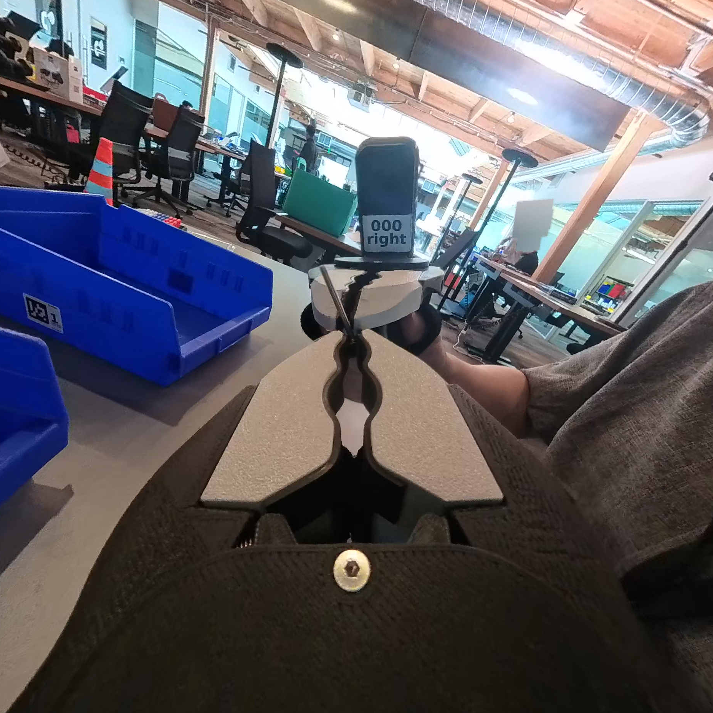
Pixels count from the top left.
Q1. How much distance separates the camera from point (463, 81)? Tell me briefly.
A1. Maybe 3.58 m.

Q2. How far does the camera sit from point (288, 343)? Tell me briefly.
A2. 0.50 m from the camera.

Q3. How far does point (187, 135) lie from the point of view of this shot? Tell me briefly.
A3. 3.16 m.

